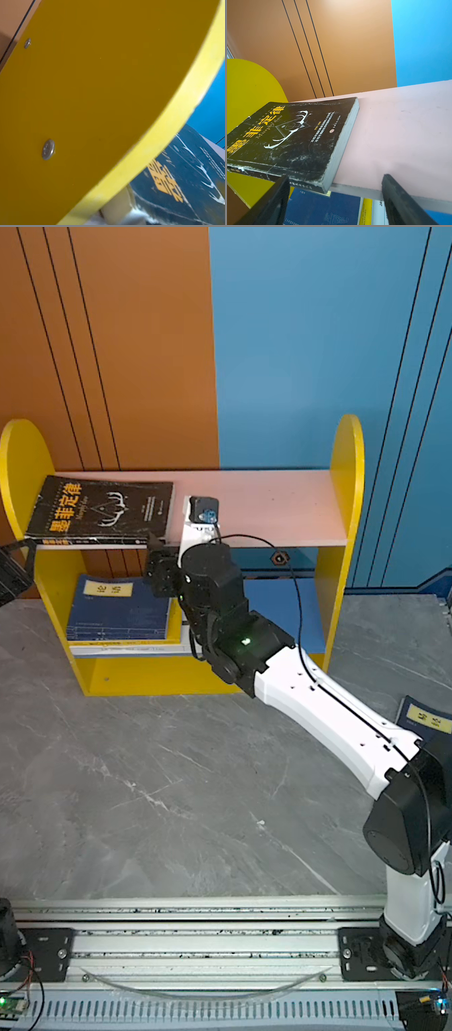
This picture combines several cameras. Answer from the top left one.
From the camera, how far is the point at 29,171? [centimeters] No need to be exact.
13 cm or so.

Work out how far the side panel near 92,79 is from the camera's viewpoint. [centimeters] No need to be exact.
The camera is 12 cm from the side panel near 92,79.

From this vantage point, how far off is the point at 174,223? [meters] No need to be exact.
The depth is 0.11 m.

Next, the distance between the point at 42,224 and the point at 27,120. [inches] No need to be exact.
Close to 3 in.

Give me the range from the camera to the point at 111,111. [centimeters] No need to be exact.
That's 10 cm.

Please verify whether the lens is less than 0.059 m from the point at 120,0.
No

